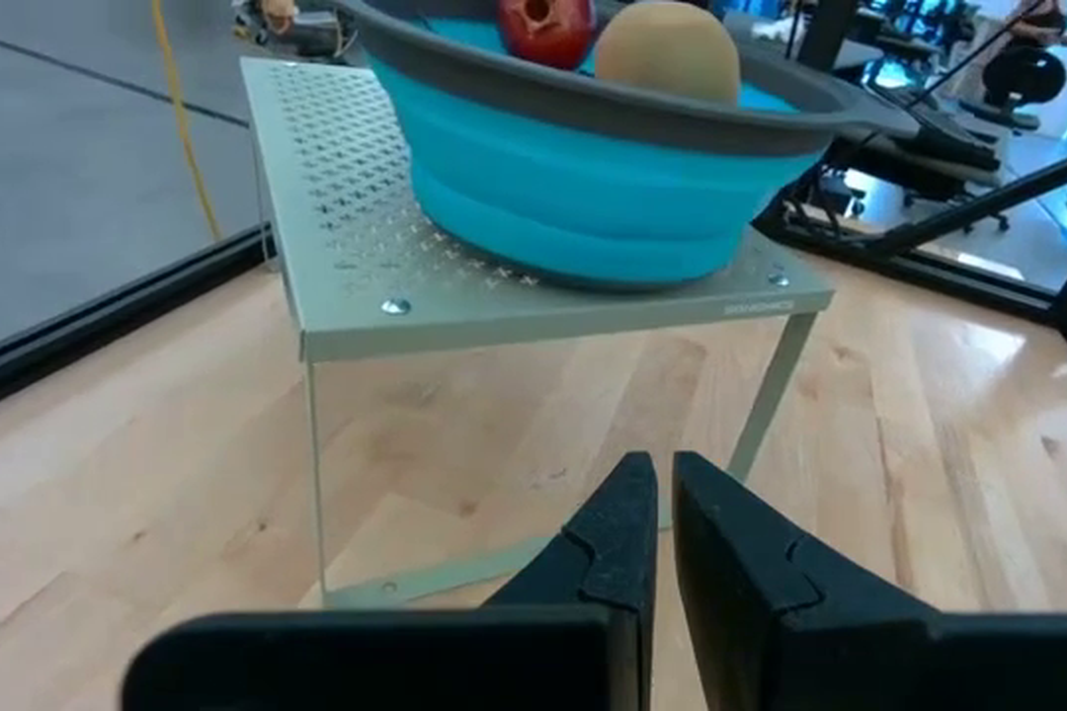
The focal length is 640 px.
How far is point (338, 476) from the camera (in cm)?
34.0
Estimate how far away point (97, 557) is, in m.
0.276
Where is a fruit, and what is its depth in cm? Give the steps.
Position in the image: (666, 50)
Edge pixels: (603, 33), (737, 60)
Size in pixels = √((737 - 603)² + (60 - 33)²) = 137 px
Actual size ≈ 4.8 cm
Distance = focal length × actual size / size in pixels = 640 × 4.8 / 137 = 22.4 cm
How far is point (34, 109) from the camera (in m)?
2.684
